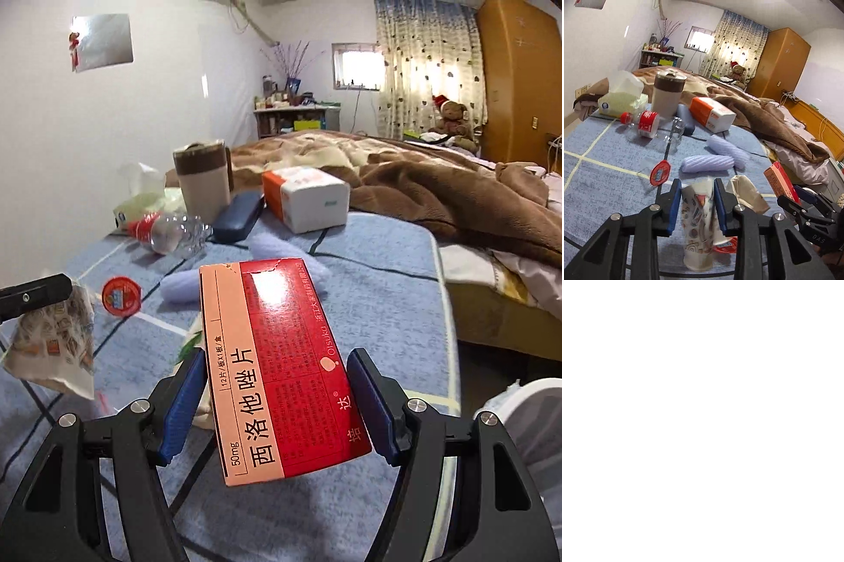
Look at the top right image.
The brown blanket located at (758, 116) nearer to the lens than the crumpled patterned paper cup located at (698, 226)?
Nope
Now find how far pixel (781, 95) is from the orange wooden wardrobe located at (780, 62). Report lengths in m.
0.556 meters
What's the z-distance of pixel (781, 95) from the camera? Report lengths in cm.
186.1 centimeters
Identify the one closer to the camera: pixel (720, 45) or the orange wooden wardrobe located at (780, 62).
The orange wooden wardrobe located at (780, 62)
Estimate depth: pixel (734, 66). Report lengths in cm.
228.8 centimeters
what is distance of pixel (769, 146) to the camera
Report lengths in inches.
28.6 inches
